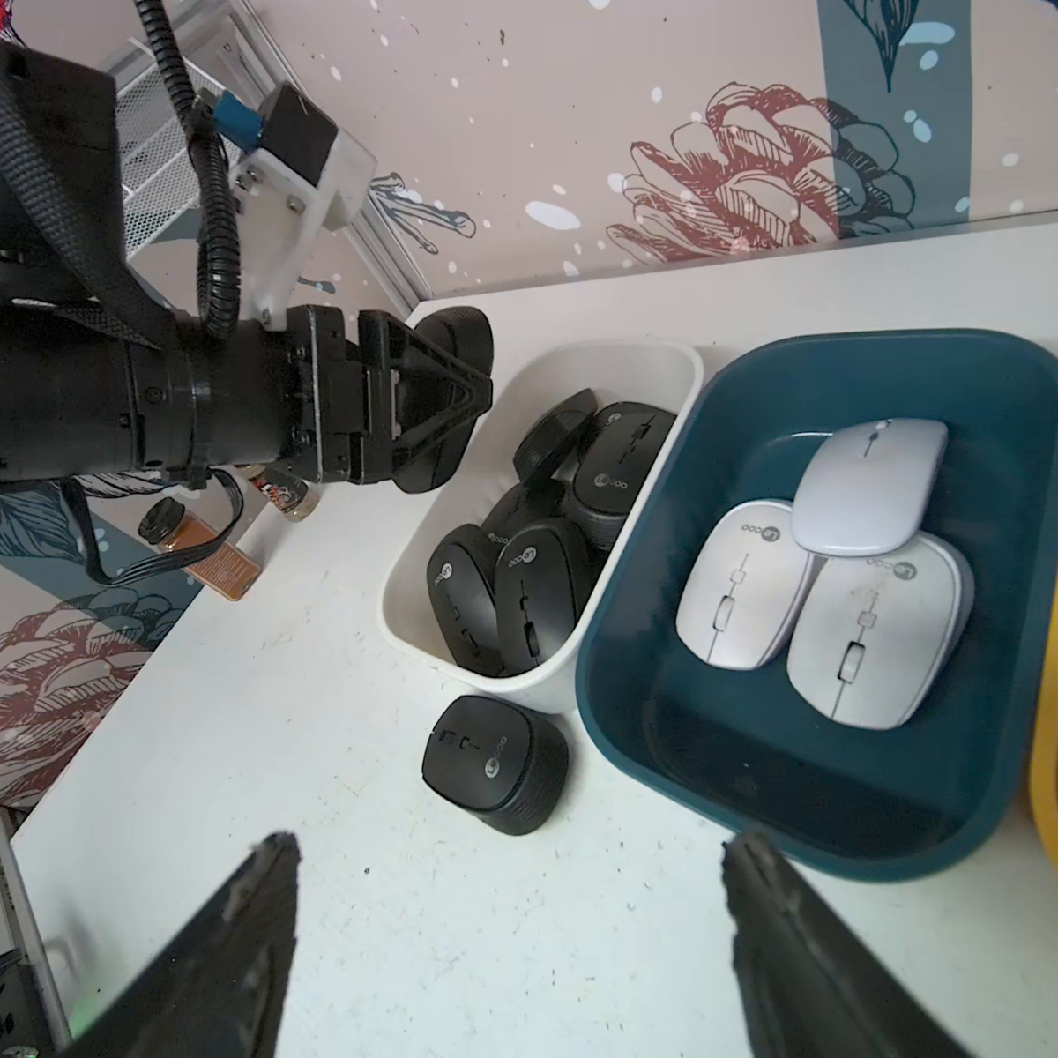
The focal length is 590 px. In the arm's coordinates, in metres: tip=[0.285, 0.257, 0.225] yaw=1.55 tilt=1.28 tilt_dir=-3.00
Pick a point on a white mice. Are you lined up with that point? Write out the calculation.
White mice: pixel (884, 611)
Where the gripper would land if lowered straight down: (777, 1030)
Gap right in the image ~ 0.091 m
Gap up in the image ~ 0.130 m
Image right, in the arm's axes = (cos(yaw), sin(yaw)) = (cos(1.55), sin(1.55)) = (0.021, 1.000)
Image up, in the arm's axes = (-sin(yaw), cos(yaw)) = (-1.000, 0.021)
Move = gap right * image right + gap up * image up = 0.091 * (0.021, 1.000) + 0.130 * (-1.000, 0.021) = (-0.128, 0.094) m
Target = tip + move = (0.285, 0.257) + (-0.128, 0.094) = (0.157, 0.351) m
Length of the move = sqrt((-0.128)**2 + 0.094**2) = 0.159 m
Lined up (within 0.02 m)? 0.159 >= 0.02, so no
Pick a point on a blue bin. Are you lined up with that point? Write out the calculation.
Blue bin: pixel (879, 806)
Where the gripper would land if lowered straight down: (777, 1030)
Gap right in the image ~ 0.062 m
Gap up in the image ~ 0.065 m
Image right, in the arm's axes = (cos(yaw), sin(yaw)) = (cos(1.55), sin(1.55)) = (0.021, 1.000)
Image up, in the arm's axes = (-sin(yaw), cos(yaw)) = (-1.000, 0.021)
Move = gap right * image right + gap up * image up = 0.062 * (0.021, 1.000) + 0.065 * (-1.000, 0.021) = (-0.064, 0.063) m
Target = tip + move = (0.285, 0.257) + (-0.064, 0.063) = (0.221, 0.320) m
Length of the move = sqrt((-0.064)**2 + 0.063**2) = 0.090 m
Lined up (within 0.02 m)? 0.090 >= 0.02, so no
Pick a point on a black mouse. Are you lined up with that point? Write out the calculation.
Black mouse: pixel (461, 560)
Where the gripper would land if lowered straight down: (777, 1030)
Gap right in the image ~ -0.119 m
Gap up in the image ~ 0.221 m
Image right, in the arm's axes = (cos(yaw), sin(yaw)) = (cos(1.55), sin(1.55)) = (0.021, 1.000)
Image up, in the arm's axes = (-sin(yaw), cos(yaw)) = (-1.000, 0.021)
Move = gap right * image right + gap up * image up = -0.119 * (0.021, 1.000) + 0.221 * (-1.000, 0.021) = (-0.223, -0.114) m
Target = tip + move = (0.285, 0.257) + (-0.223, -0.114) = (0.062, 0.143) m
Length of the move = sqrt((-0.223)**2 + (-0.114)**2) = 0.250 m
Lined up (within 0.02 m)? 0.250 >= 0.02, so no
